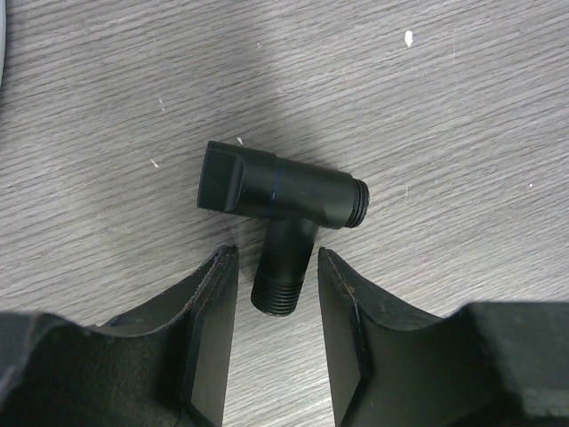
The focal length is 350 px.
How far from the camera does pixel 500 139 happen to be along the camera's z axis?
16.1 centimetres

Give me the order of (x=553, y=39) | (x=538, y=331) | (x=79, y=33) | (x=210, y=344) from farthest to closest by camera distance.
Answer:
(x=553, y=39) > (x=79, y=33) > (x=210, y=344) > (x=538, y=331)

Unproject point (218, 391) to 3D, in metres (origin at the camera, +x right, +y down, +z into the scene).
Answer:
(-0.020, 0.053, 0.105)

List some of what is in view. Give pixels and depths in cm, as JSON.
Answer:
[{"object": "black T-shaped fitting", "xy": [280, 190], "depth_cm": 12.4}]

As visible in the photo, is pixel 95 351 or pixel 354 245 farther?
pixel 354 245

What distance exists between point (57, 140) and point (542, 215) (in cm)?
22.4

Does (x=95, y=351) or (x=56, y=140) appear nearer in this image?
(x=95, y=351)

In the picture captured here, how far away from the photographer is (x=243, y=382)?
171 millimetres

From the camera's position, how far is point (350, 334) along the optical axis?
83 mm

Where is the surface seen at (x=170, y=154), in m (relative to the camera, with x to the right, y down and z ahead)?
(-0.045, -0.024, 0.136)

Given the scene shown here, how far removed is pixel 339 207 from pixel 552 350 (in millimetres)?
99

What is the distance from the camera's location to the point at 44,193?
0.132 metres

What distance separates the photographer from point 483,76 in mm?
151

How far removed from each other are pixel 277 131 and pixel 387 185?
5.5 centimetres

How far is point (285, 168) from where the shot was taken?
0.412ft

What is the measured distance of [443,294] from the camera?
17.9 centimetres

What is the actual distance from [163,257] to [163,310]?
0.068 metres

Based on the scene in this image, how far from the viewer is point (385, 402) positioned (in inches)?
2.53
